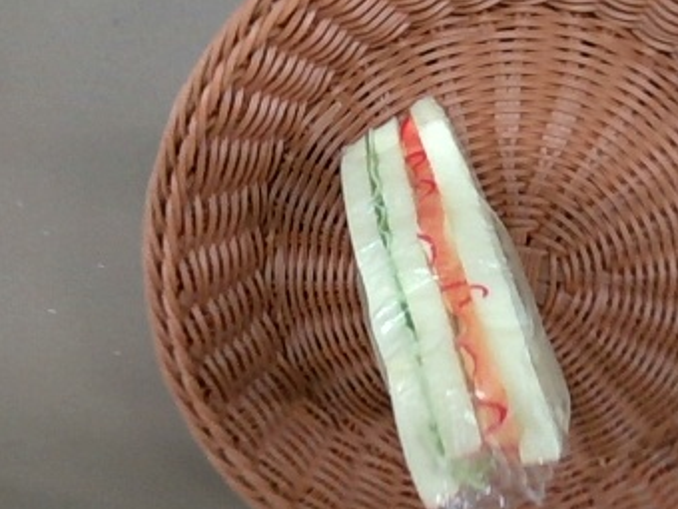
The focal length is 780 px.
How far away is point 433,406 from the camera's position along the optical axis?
24.5 cm

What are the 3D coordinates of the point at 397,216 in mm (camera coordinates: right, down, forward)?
(22, -14, 284)

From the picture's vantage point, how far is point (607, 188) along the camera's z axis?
31.4cm

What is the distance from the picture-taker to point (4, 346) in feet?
1.324

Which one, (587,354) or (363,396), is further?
(363,396)

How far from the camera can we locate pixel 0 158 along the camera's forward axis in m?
0.379

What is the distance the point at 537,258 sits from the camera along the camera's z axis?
33.0 cm

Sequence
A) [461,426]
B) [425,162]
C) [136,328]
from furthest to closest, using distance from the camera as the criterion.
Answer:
[136,328]
[425,162]
[461,426]

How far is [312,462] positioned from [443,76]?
181 mm

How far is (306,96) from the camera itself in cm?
32.7

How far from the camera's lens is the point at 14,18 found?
362 millimetres

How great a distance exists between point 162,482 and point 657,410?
0.822 feet

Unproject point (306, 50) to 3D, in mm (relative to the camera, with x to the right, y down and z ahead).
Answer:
(-11, -77, 306)

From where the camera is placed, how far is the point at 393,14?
310mm

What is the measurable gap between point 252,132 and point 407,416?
135mm

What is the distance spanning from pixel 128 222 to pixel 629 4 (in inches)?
9.35

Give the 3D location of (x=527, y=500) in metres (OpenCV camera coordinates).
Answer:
(0.057, 0.075, 0.227)

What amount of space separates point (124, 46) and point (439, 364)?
0.204 metres

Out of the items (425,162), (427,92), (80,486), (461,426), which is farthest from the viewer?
(80,486)

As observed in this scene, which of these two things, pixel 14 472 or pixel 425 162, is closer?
pixel 425 162

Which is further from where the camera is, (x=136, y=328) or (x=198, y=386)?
(x=136, y=328)

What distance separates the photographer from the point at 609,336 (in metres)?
0.333

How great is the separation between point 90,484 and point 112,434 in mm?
33
